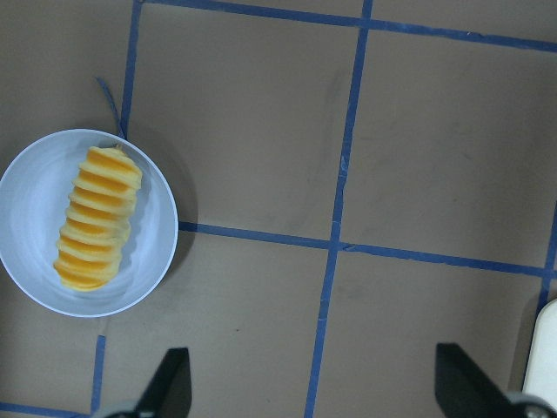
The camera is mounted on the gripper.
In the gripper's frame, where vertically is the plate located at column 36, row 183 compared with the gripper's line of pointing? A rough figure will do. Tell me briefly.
5 centimetres up.
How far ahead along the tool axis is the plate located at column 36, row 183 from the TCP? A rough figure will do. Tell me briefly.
Approx. 29 centimetres.
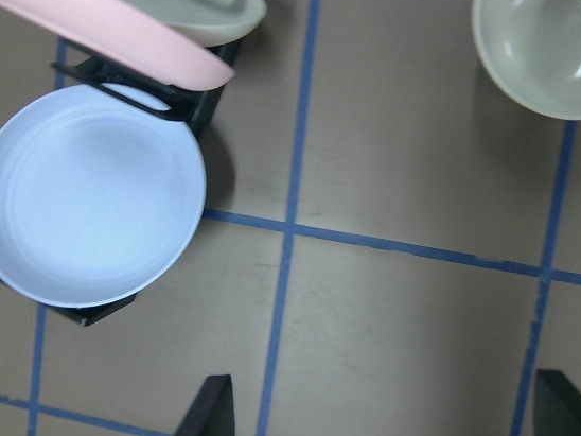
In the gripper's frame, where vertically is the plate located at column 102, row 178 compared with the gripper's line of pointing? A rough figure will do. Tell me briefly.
5 centimetres up.
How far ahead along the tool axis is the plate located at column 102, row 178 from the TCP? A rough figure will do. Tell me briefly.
Approx. 30 centimetres.
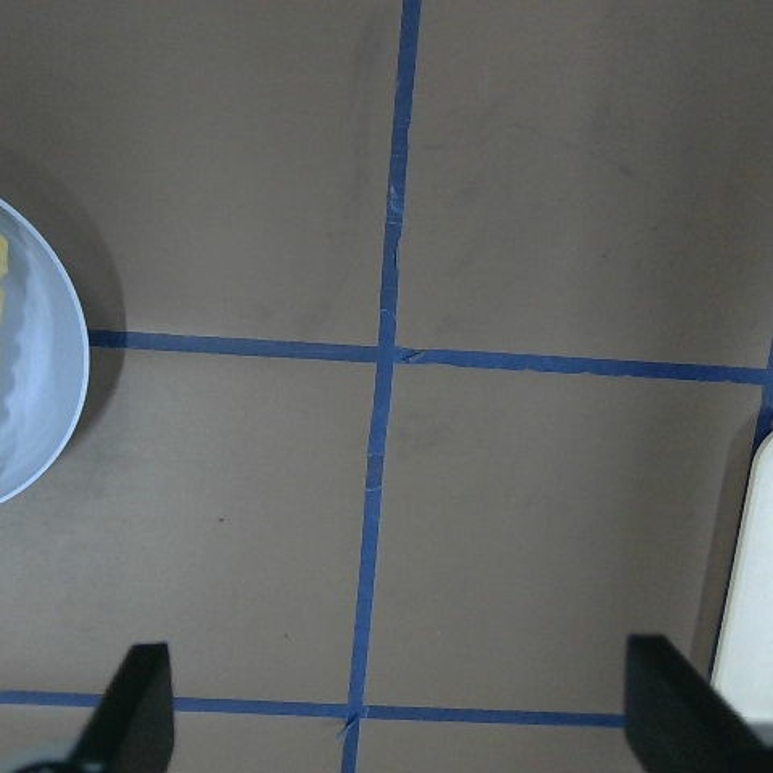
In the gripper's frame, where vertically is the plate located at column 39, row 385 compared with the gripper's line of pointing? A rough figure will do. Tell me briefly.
3 centimetres up.
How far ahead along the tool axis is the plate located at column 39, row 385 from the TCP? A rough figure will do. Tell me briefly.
Approx. 28 centimetres.
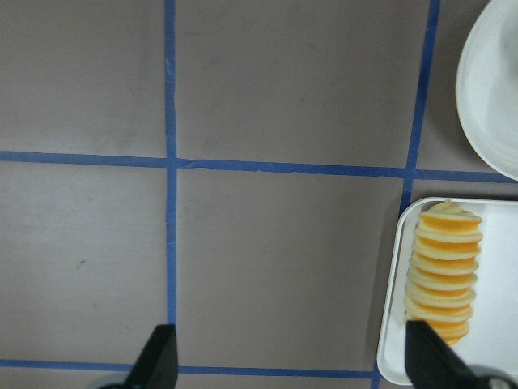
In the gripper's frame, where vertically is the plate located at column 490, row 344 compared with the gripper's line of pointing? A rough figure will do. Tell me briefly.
14 centimetres down.
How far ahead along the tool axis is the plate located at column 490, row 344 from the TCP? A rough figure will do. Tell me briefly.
Approx. 26 centimetres.
